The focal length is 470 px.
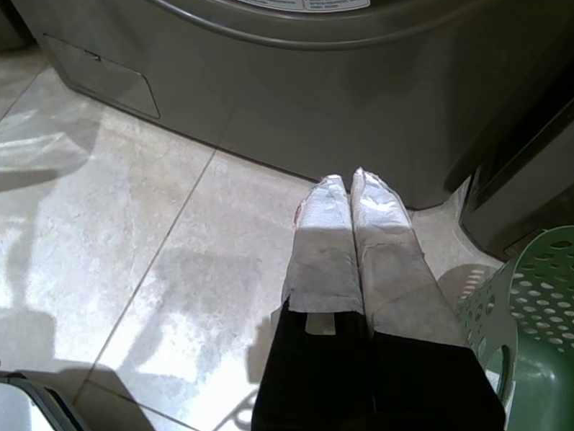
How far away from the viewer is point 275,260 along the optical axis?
0.716 metres

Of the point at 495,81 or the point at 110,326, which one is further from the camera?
the point at 110,326

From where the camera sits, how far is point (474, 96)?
46.6 centimetres

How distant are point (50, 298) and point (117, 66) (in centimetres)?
34.4

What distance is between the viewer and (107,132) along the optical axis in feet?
2.565

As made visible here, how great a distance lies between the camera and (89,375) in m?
0.643

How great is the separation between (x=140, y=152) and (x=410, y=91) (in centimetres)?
46.8

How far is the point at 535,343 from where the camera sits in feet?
2.163

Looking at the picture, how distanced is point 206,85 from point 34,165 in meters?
0.341

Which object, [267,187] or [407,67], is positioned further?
[267,187]

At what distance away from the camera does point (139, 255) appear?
0.708m

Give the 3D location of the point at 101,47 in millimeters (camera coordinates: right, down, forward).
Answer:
(-250, -227, 631)

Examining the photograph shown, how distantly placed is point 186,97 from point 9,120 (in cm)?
34.3

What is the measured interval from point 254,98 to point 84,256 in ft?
1.151

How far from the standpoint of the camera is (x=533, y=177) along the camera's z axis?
54.5cm

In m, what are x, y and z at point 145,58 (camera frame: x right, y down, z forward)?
(-0.183, -0.205, 0.606)

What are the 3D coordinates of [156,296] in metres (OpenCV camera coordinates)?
(-0.189, 0.118, 0.686)

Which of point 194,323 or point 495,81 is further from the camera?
point 194,323

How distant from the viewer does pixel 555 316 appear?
0.580m

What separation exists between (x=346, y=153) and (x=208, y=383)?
37.1cm

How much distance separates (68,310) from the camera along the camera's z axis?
67.4 cm
